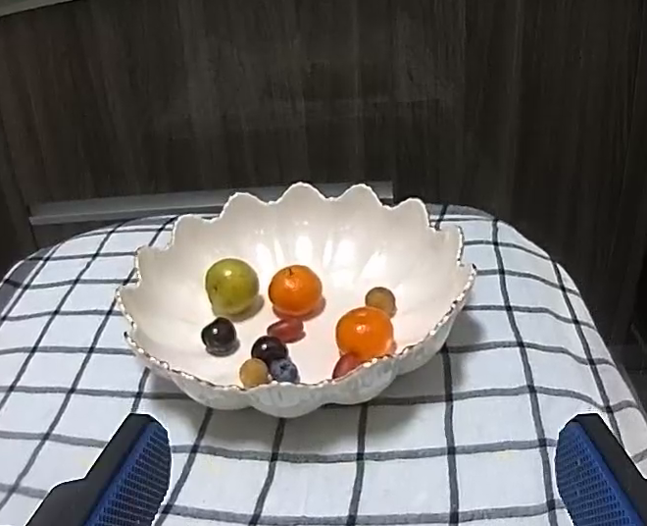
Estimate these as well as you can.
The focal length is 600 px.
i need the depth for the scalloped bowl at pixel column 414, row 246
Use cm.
54.1 cm.
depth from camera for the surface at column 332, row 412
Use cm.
43.3 cm.
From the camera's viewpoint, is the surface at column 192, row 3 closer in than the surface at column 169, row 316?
No.
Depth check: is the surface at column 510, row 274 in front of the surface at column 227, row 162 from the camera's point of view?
Yes.
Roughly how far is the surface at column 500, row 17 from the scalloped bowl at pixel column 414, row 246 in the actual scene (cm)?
39.3 cm.
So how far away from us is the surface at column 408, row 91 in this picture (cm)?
79.4 cm.
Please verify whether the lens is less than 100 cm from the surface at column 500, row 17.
Yes.
